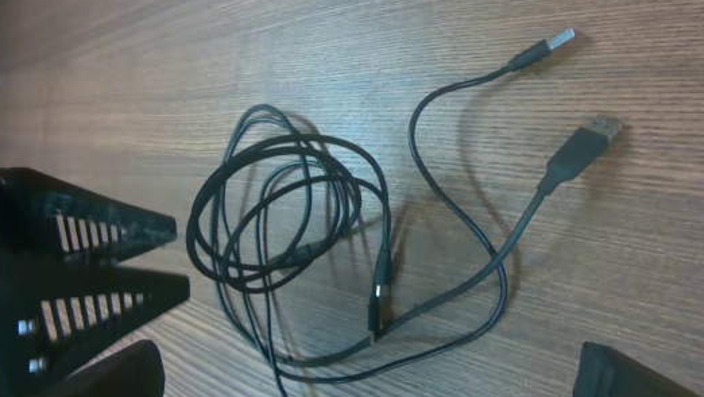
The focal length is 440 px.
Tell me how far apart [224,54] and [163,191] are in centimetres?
13.7

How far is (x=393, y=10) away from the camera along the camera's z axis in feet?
0.903

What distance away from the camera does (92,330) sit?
0.192 metres

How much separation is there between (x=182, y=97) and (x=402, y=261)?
26.6cm

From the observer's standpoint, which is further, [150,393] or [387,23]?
[387,23]

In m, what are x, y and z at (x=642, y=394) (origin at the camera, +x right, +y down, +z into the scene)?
(0.050, 0.034, 0.071)

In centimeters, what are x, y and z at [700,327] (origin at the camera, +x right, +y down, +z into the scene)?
(14.5, 5.4, 17.2)

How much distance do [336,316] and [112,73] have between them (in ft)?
1.253

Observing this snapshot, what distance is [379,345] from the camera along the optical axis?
263mm

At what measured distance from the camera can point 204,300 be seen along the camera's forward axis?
36.5 centimetres

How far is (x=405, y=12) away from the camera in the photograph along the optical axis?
269 mm

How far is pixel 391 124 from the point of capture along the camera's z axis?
0.269m

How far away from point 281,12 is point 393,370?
0.266 meters

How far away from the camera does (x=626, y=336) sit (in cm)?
18.7

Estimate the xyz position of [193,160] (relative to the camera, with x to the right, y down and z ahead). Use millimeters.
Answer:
(-136, -33, 386)

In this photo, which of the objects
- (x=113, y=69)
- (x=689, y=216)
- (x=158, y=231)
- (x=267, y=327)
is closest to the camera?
(x=689, y=216)

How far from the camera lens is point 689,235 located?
0.578 feet

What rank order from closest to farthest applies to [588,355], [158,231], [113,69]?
[588,355]
[158,231]
[113,69]

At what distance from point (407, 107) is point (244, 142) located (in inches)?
5.72

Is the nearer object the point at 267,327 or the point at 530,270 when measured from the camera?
the point at 530,270

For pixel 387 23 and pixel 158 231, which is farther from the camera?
pixel 387 23

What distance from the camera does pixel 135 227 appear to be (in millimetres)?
239

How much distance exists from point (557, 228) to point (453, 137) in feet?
0.245
